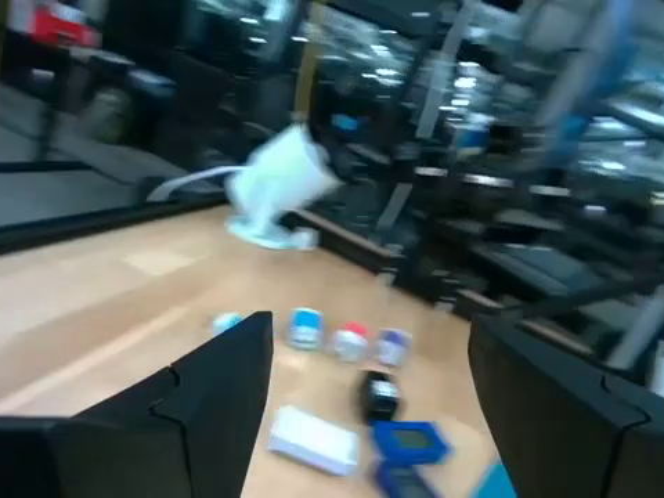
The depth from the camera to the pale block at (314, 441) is 0.33m.
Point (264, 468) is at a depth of 0.31m.
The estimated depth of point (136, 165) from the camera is 3.47m.
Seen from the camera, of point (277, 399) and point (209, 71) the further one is point (209, 71).
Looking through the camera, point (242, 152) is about 2.25m away.
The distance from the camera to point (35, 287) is 0.39m.
